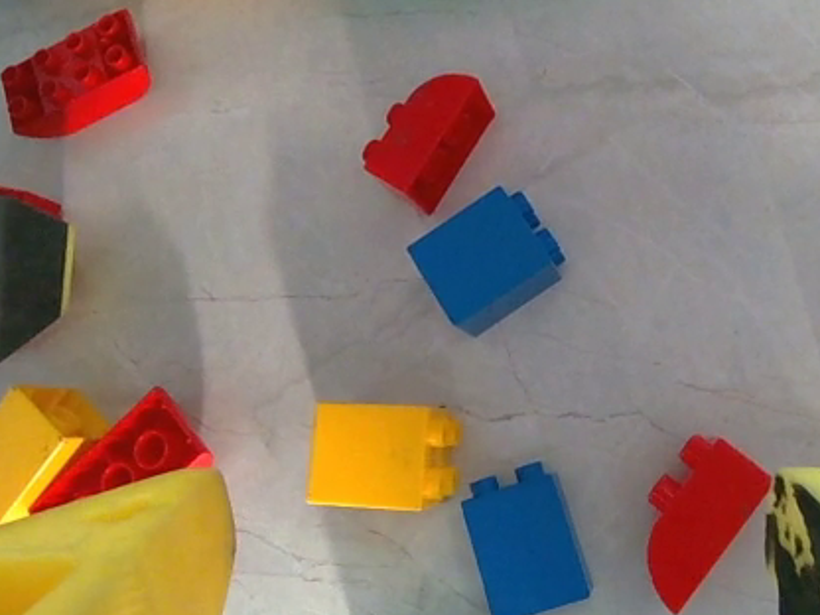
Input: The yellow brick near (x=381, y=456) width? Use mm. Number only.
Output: 32
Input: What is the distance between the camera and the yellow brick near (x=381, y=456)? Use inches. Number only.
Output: 9.6
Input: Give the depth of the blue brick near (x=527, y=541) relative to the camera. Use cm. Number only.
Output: 24.4
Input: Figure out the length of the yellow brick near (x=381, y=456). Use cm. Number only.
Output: 4.8
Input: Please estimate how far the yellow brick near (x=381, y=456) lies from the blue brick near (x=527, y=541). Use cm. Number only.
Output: 5.3
